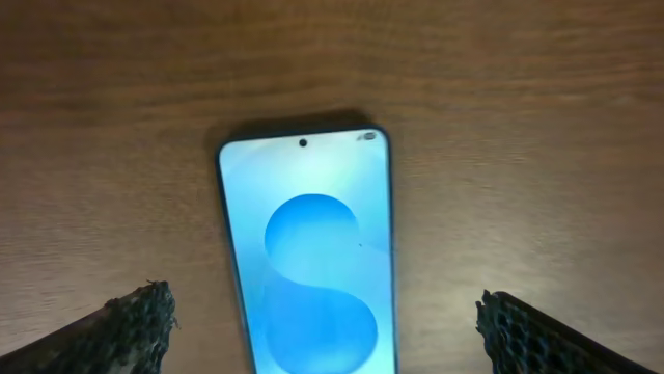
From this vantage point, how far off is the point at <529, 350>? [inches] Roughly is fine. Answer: 3 in
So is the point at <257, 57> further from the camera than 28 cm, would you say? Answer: no
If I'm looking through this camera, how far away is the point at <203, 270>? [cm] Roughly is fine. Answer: 16 cm
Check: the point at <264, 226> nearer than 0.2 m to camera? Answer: yes
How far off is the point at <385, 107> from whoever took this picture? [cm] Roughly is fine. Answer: 15 cm
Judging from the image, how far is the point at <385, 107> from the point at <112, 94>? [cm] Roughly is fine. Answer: 12 cm
